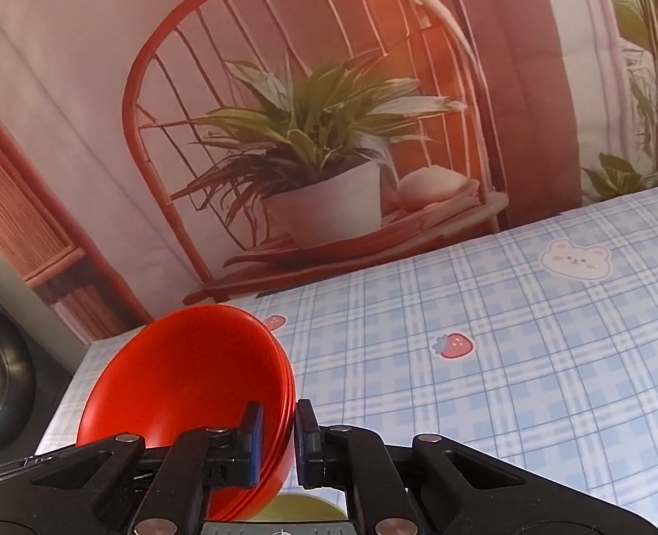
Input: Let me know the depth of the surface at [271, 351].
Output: 15.3 cm
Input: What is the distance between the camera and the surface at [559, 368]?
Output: 24.2 cm
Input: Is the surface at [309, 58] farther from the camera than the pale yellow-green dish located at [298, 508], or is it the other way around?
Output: The surface at [309, 58]
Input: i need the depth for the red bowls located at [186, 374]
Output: 18.2 cm
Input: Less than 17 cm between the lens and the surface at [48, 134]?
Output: No
